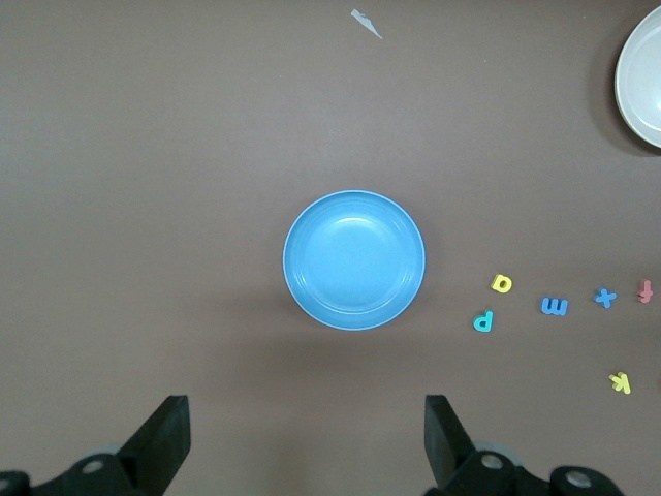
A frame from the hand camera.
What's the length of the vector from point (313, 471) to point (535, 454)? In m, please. 0.347 metres
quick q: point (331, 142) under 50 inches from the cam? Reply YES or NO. YES
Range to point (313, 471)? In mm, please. 624 millimetres
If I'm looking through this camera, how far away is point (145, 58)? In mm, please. 549 millimetres
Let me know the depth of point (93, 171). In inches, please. 22.4 inches
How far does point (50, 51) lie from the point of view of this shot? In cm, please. 55.0 centimetres
